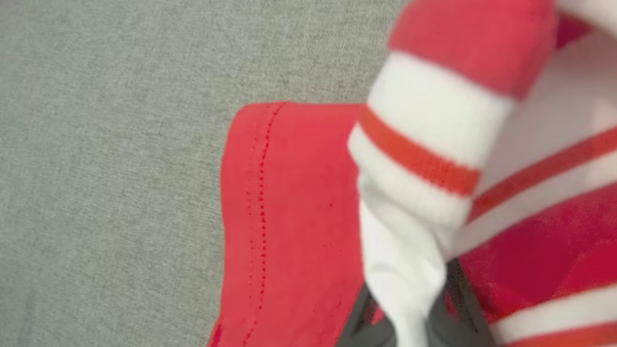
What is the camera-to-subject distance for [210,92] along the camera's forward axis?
21.6 cm

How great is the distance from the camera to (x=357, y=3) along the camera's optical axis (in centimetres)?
18.5

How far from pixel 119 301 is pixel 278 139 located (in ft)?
0.37

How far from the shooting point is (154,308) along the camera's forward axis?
204mm

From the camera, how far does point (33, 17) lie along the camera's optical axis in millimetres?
329

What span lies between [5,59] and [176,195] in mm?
196

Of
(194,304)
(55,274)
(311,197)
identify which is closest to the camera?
(311,197)

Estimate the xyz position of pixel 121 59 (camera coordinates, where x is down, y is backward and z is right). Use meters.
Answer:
(-0.055, -0.260, -0.089)

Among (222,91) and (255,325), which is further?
(222,91)

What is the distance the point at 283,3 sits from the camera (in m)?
0.21

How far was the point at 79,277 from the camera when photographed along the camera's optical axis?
23.8 cm

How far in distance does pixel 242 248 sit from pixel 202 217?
0.04m

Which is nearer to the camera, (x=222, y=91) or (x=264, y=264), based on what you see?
(x=264, y=264)

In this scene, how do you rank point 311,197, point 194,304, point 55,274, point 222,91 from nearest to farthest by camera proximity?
point 311,197 < point 194,304 < point 222,91 < point 55,274

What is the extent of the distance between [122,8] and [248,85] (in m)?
0.11

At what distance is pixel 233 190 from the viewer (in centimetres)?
16.5

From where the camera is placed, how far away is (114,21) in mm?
274

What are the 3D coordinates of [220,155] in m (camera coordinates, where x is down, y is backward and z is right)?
(-0.007, -0.203, -0.034)

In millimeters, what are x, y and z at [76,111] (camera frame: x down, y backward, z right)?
(-31, -271, -116)

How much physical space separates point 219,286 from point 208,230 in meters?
0.02

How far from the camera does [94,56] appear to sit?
10.82 inches
